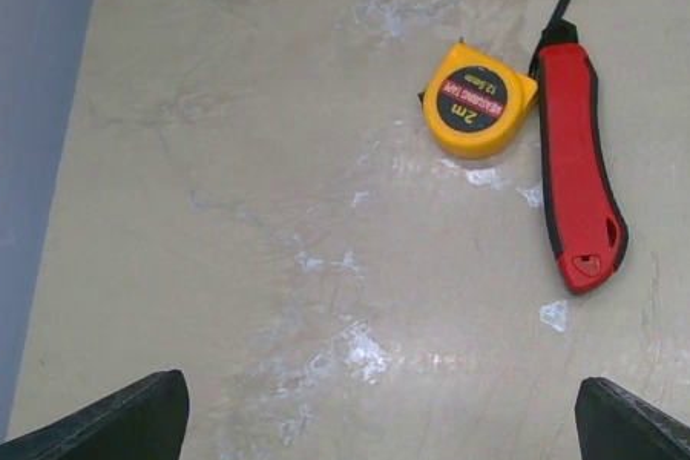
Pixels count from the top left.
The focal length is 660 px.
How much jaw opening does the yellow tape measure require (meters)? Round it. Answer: 0.06 m
